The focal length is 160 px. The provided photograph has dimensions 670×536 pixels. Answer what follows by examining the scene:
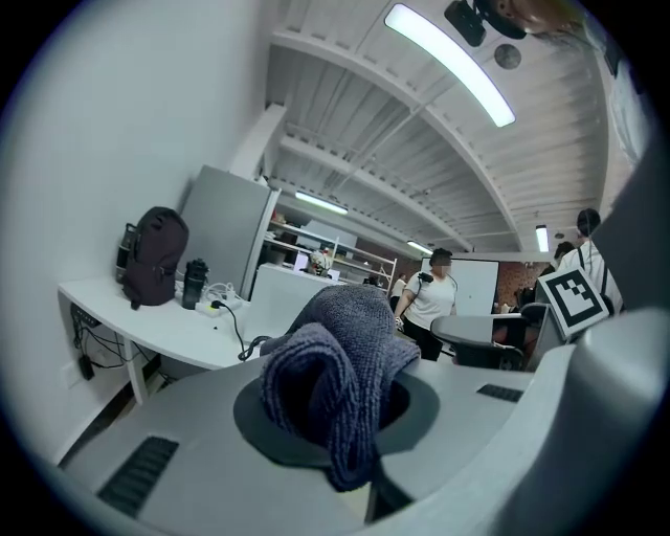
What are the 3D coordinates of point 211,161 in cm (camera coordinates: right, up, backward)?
(-96.3, 82.2, -93.4)

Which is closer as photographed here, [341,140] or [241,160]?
[241,160]

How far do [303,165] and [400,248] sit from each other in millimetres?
3778

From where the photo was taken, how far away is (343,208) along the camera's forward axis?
3.359 metres

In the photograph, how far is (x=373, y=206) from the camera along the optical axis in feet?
12.608

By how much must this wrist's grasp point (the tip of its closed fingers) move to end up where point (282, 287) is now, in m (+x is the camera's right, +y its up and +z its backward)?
(-0.164, -0.016, -0.356)

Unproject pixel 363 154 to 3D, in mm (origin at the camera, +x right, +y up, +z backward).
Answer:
(472, 1705, -2116)

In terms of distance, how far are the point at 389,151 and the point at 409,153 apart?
28.8 cm

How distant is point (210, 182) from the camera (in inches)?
30.45

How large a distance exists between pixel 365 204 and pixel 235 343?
13.209 ft

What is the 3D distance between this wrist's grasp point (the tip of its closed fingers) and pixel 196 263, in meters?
0.670

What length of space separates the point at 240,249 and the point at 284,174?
309.4cm

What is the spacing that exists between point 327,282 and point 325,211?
4.137 m

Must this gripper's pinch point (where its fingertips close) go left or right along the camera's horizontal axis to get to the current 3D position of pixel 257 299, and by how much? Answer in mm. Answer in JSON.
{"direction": "left", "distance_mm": 238}

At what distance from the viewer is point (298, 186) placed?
369.9 centimetres

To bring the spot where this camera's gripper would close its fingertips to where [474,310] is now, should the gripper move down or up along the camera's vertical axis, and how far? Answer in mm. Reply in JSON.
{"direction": "down", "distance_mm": 540}

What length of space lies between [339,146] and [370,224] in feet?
8.804

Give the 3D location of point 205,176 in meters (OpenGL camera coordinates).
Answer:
(-0.798, 0.555, -0.749)

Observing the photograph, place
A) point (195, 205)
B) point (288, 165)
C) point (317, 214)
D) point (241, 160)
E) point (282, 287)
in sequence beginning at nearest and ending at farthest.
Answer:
1. point (282, 287)
2. point (195, 205)
3. point (241, 160)
4. point (288, 165)
5. point (317, 214)

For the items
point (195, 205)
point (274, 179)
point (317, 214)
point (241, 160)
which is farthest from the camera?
point (317, 214)

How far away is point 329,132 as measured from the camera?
1.850m

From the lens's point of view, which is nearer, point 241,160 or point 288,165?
point 241,160

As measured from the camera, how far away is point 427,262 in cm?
238.1

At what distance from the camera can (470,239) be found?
3620mm

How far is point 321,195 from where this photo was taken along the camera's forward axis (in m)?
3.901

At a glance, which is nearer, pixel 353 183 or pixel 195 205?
pixel 195 205

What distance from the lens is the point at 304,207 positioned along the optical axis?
4.189 meters
